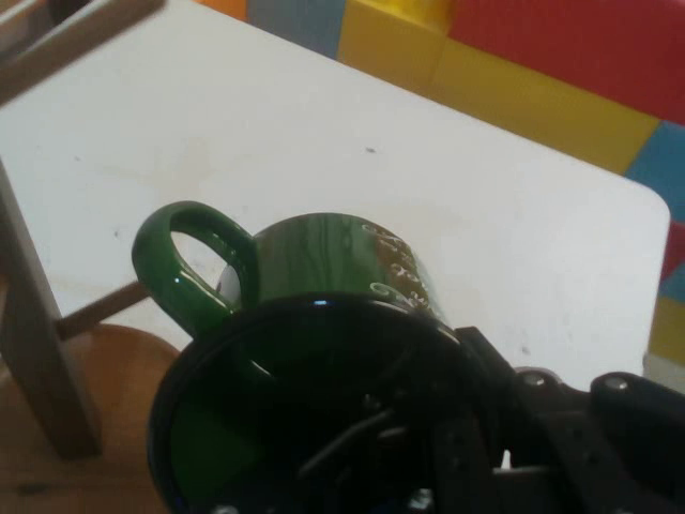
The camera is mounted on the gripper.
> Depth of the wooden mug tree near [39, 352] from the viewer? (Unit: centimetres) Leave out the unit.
27.9
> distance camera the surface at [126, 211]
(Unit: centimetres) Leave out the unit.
49.4
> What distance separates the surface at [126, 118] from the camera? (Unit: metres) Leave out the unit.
0.552
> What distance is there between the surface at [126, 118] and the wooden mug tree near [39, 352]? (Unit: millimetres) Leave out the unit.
320
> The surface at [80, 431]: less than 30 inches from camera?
yes
